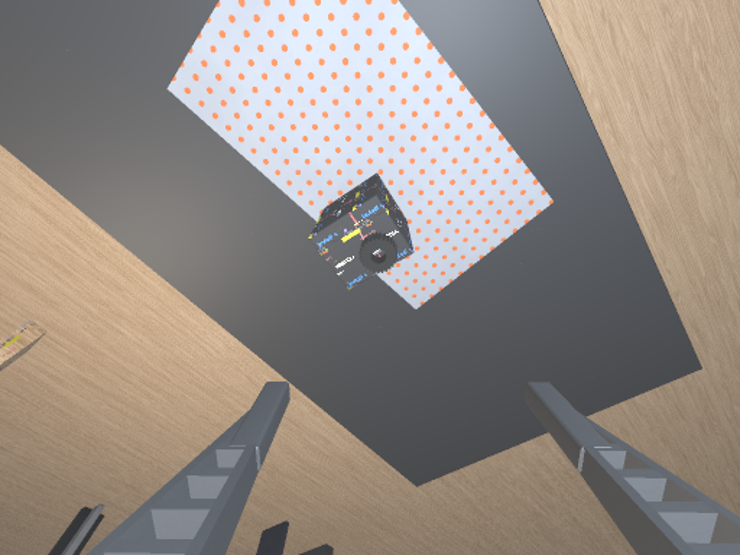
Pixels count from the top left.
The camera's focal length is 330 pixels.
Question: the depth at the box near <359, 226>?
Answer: 0.302 m

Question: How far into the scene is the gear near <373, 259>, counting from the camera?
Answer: 0.307 m

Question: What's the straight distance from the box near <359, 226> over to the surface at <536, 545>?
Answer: 2.710 m

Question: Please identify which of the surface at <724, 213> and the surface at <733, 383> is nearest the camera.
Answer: The surface at <724, 213>

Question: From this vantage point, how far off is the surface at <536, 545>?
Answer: 2.098 m

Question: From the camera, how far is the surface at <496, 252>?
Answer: 0.417 m

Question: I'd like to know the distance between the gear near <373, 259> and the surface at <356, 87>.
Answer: 0.177 m

